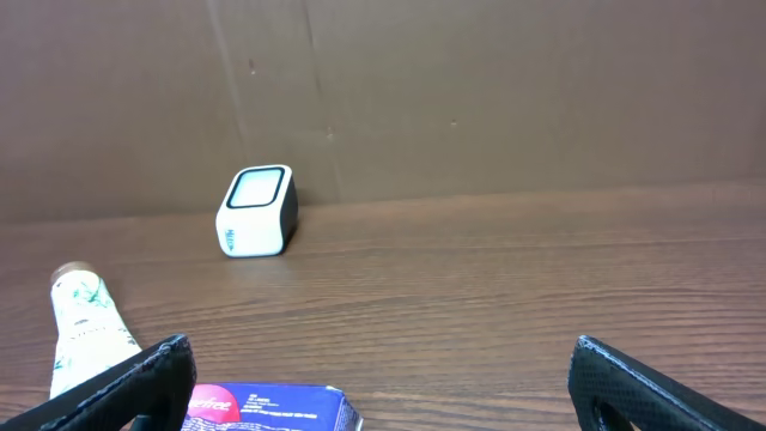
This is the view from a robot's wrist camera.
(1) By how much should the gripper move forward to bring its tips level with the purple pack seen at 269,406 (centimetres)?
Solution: ~9.1 cm
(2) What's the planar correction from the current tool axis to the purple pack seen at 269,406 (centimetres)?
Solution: Left 6.6 cm and down 13.1 cm
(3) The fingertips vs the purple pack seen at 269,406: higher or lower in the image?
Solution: Higher
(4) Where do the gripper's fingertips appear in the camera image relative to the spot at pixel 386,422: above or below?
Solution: Above
